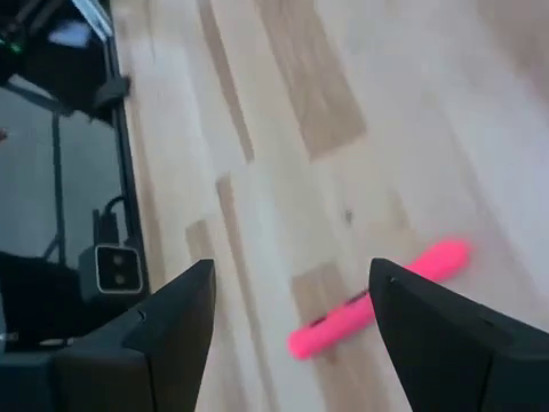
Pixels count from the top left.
To aim at the marker at (345, 321), where should the TCP go, across and up or down? -> 4 centimeters to the right, then 9 centimeters down
The marker at (345, 321): how far in front of the fingers, along the direction the hand points? -> Around 9 centimeters
